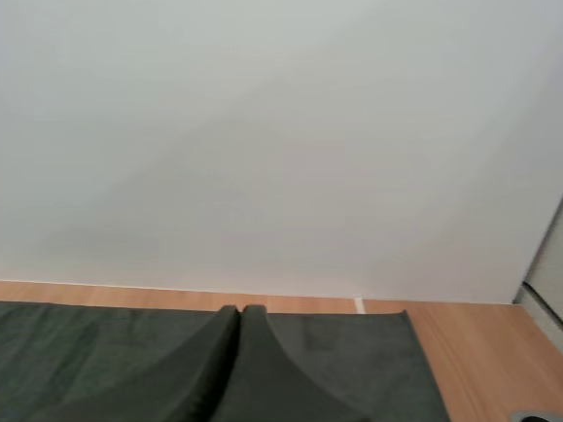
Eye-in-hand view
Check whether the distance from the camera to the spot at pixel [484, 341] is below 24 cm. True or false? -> false
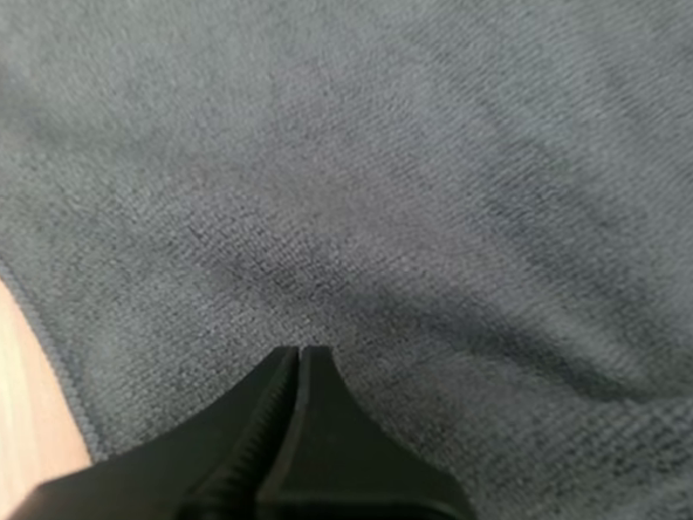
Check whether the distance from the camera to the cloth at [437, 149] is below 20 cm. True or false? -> true
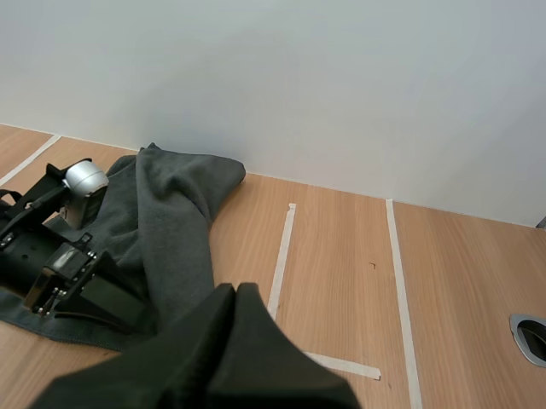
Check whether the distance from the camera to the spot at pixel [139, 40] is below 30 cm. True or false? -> false
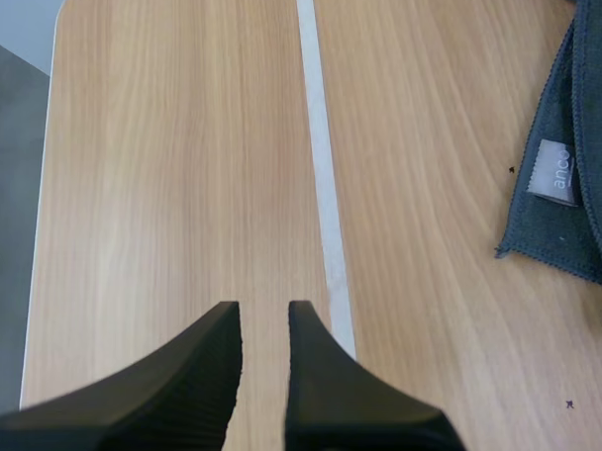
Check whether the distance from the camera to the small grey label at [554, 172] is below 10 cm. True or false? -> false
